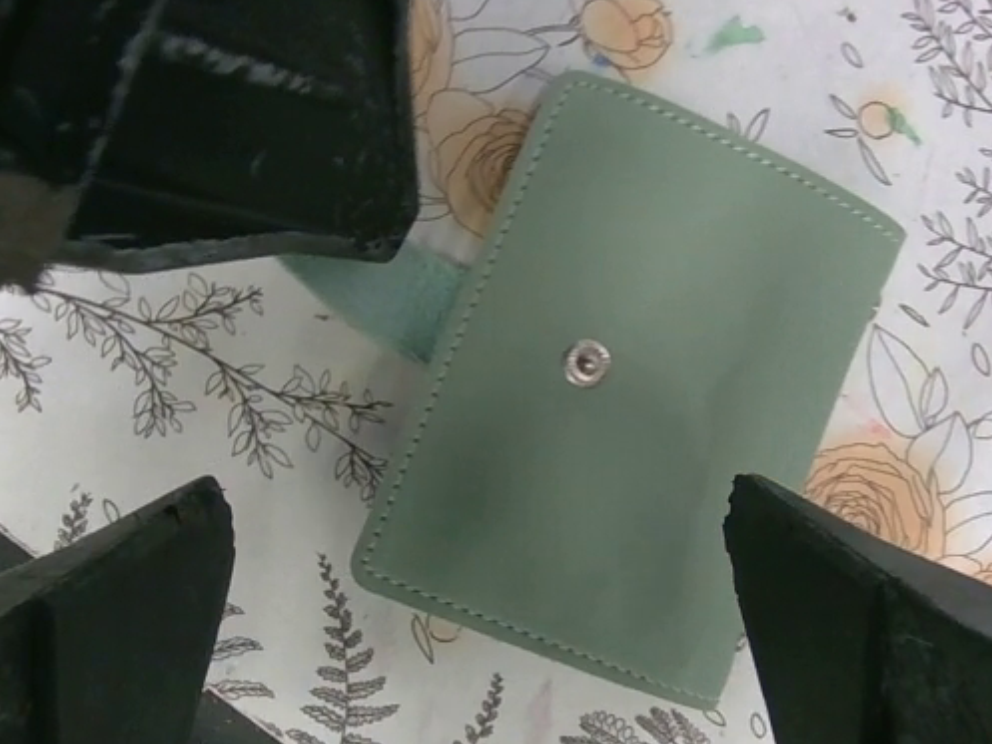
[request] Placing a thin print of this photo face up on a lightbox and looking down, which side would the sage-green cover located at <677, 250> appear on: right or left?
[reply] right
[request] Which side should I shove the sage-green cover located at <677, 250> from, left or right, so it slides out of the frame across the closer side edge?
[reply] left
